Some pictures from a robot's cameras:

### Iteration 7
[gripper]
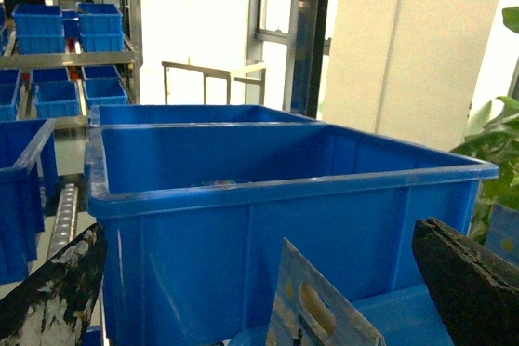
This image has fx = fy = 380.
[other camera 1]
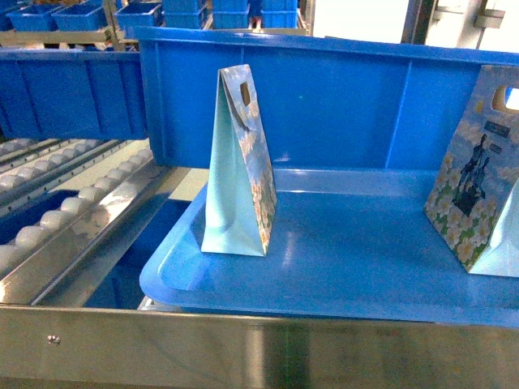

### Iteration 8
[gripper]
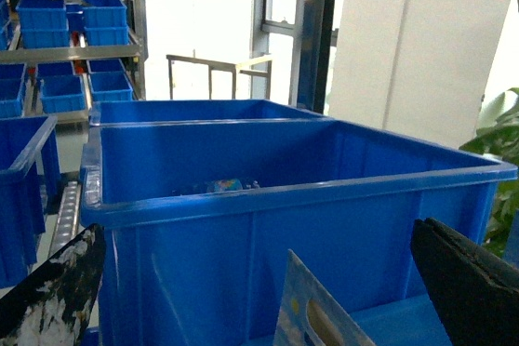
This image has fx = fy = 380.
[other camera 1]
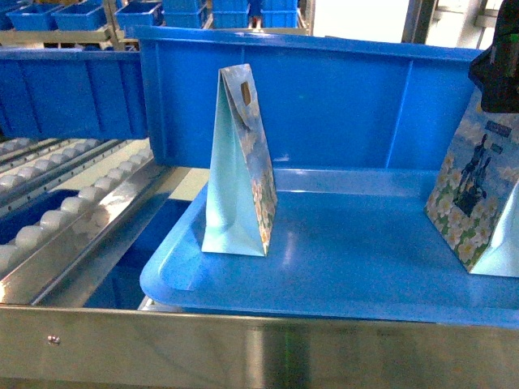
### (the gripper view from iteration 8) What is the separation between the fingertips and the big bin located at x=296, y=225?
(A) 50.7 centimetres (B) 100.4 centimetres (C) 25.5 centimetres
(C) 25.5 centimetres

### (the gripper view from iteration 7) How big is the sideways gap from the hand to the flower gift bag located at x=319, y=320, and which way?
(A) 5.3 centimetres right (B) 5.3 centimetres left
(A) 5.3 centimetres right

